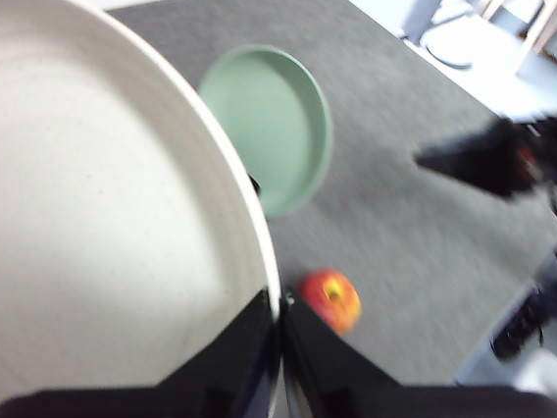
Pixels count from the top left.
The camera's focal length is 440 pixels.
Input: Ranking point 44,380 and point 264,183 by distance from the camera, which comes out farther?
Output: Point 264,183
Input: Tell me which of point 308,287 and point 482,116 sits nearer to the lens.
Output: Point 308,287
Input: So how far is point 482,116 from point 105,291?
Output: Approximately 0.872 meters
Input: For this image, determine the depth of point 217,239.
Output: Approximately 0.144 meters
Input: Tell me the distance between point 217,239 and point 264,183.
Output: Approximately 0.407 meters
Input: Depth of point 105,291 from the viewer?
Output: Approximately 0.158 meters
